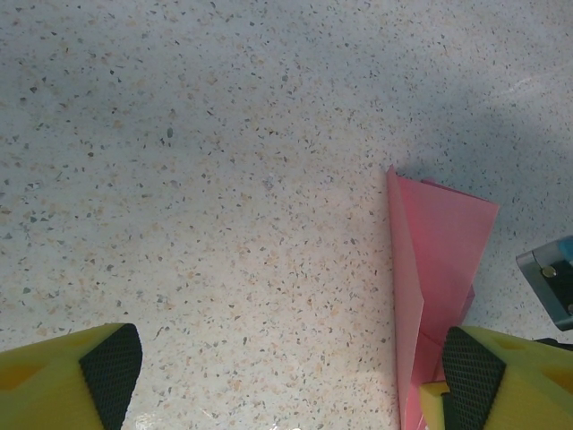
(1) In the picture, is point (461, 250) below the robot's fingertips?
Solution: No.
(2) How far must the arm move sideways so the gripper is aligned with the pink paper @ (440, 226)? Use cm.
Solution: Looks like 11.4 centimetres right.
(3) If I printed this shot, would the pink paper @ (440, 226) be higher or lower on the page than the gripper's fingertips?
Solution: The pink paper @ (440, 226) is higher in the shot.
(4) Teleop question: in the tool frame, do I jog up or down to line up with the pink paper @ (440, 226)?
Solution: Move the gripper down.
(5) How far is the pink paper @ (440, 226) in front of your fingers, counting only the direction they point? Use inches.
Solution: 6.6 inches.
